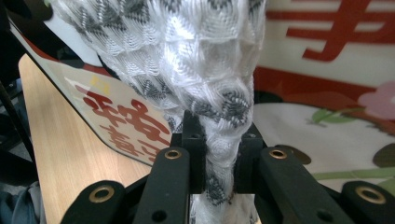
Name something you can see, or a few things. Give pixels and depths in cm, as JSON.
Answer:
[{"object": "cloth", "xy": [186, 65], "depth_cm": 6.8}, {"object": "sign", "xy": [326, 70], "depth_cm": 7.7}]

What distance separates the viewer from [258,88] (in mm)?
93

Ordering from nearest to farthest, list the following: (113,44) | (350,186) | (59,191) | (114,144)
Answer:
(350,186)
(113,44)
(114,144)
(59,191)

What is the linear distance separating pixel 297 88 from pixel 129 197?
0.079 metres

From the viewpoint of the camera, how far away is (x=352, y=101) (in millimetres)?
83

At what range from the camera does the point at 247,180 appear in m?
0.080

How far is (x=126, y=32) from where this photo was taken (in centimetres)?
7.4

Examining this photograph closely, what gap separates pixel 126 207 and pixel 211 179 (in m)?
0.035

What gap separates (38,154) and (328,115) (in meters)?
0.382

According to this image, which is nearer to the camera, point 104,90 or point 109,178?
point 104,90

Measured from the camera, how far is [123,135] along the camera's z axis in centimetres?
21.4

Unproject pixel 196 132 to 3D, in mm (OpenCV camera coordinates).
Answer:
(0, 8, 79)

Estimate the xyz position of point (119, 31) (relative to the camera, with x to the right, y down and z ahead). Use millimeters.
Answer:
(-29, -30, 75)

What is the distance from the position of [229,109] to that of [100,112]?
0.523ft

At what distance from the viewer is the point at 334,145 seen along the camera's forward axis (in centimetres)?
10.6

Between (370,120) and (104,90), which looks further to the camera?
(104,90)

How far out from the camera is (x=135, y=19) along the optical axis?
0.232 ft

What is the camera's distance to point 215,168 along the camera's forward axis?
0.262ft
